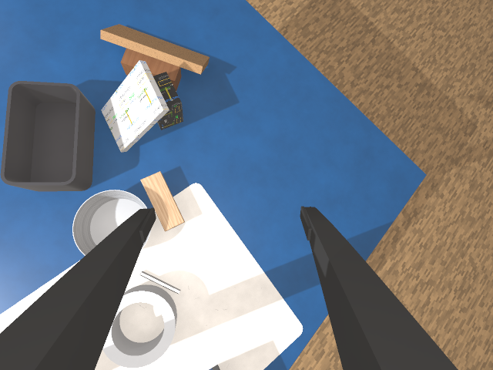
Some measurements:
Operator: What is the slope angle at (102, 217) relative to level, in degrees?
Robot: around 0 degrees
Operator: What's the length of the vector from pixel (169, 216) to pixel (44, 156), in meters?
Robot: around 0.236 m
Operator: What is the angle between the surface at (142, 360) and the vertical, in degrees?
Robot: around 90 degrees
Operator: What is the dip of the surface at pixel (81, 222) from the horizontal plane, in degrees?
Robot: around 79 degrees
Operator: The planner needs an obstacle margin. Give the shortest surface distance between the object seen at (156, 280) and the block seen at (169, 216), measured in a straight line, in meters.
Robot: around 0.076 m
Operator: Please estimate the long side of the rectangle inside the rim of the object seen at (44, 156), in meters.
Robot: around 0.150 m
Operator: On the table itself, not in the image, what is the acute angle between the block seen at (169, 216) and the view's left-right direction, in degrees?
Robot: around 63 degrees
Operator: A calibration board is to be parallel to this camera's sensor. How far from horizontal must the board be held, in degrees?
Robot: around 14 degrees
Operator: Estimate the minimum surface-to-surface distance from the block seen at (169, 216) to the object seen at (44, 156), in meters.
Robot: around 0.084 m
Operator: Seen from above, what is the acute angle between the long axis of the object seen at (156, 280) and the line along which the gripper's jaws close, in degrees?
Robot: around 28 degrees
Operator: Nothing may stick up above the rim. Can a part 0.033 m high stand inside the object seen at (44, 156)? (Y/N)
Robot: Y
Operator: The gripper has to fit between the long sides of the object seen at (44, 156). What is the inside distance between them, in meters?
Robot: around 0.088 m
